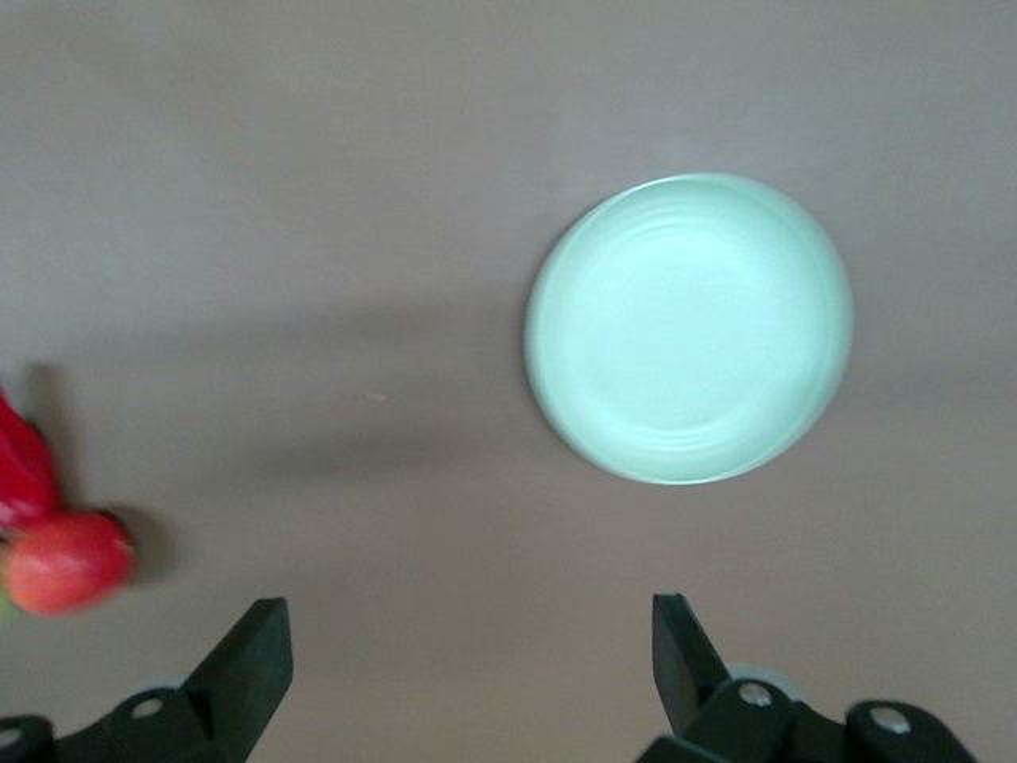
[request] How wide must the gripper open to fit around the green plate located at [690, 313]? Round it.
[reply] 0.25m.
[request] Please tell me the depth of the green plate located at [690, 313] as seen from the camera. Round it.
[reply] 0.46m.
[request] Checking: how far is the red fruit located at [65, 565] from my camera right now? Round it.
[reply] 0.45m.
